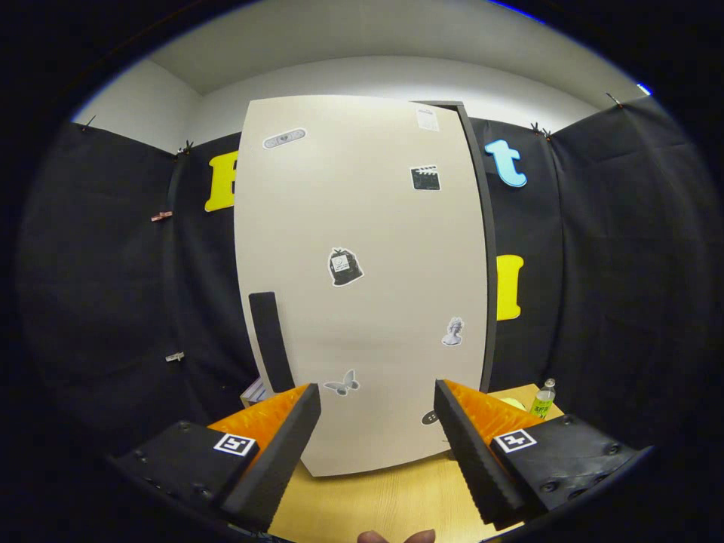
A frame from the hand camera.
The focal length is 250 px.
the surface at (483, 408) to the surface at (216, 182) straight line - 111.6 centimeters
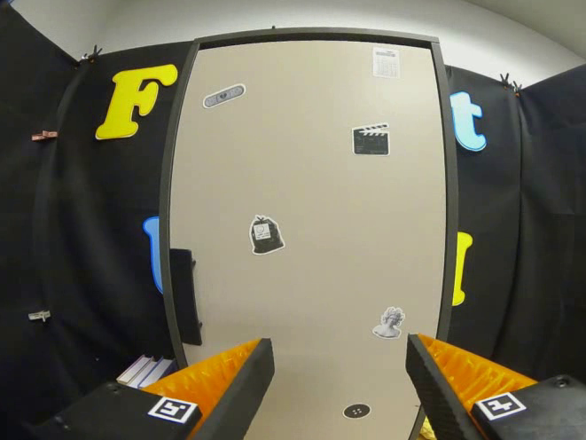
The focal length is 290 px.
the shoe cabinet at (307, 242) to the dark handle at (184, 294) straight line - 16.9 centimeters
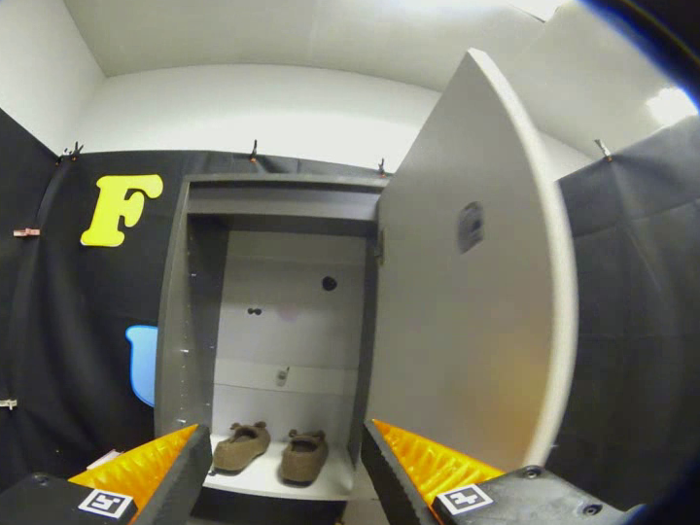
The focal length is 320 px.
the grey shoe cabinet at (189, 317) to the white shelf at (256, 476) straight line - 34.2 centimeters
